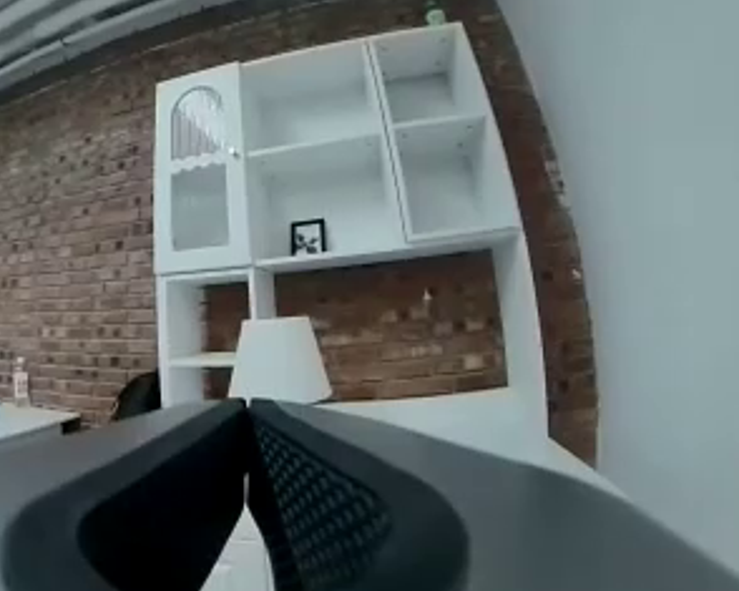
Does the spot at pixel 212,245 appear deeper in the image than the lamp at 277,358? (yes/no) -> yes
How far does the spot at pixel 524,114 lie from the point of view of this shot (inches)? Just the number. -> 51.0
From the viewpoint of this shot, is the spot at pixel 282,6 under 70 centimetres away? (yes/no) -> no
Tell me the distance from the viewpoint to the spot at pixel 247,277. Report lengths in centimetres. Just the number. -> 100.8
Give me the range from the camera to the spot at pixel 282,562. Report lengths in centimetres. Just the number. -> 9.5
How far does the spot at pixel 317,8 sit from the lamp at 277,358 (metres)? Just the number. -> 1.438
